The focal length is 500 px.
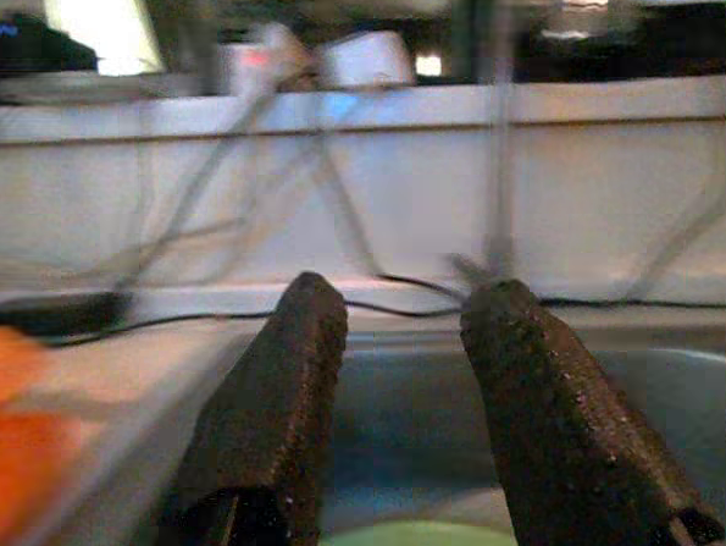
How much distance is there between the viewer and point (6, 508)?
238mm

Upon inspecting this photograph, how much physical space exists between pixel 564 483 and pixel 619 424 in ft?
0.035

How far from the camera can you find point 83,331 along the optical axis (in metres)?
0.524

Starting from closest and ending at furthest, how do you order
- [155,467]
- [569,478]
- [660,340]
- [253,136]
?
[569,478], [155,467], [660,340], [253,136]

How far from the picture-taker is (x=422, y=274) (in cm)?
54.5

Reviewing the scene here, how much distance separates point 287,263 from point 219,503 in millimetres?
500

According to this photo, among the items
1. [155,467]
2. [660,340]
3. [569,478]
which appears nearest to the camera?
[569,478]

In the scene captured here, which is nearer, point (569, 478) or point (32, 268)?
point (569, 478)

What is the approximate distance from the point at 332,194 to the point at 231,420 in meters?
0.473

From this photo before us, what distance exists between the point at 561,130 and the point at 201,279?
0.427 metres

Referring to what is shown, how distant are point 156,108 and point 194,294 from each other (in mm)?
204

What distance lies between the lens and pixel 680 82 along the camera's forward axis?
0.461 meters

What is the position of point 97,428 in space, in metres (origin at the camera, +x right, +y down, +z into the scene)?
(-0.186, 0.108, 0.343)

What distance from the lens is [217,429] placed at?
0.064 m

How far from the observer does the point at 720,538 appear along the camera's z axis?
0.053 m

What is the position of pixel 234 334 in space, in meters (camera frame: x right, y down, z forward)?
(-0.132, 0.062, 0.506)

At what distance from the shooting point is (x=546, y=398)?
6.9 cm

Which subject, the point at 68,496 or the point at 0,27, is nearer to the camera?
the point at 68,496

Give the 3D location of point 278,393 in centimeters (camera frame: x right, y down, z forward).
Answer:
(-1.1, 1.6, 6.6)

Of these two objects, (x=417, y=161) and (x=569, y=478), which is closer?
(x=569, y=478)

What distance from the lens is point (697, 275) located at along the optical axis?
1.722ft

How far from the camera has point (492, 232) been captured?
18.77 inches

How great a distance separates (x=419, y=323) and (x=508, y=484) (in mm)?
439
